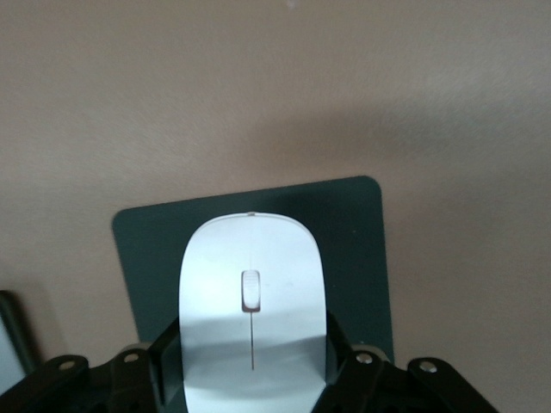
the mouse near 251,301 distance to camera: 12.3 centimetres
the spot at pixel 456,362 distance to camera: 21.8 centimetres
the spot at pixel 516,100 distance to camera: 18.8 centimetres
the spot at pixel 484,358 distance to camera: 21.7 centimetres
the spot at pixel 48,250 distance to camera: 20.5 centimetres
the spot at pixel 299,271 distance to camera: 12.4 centimetres
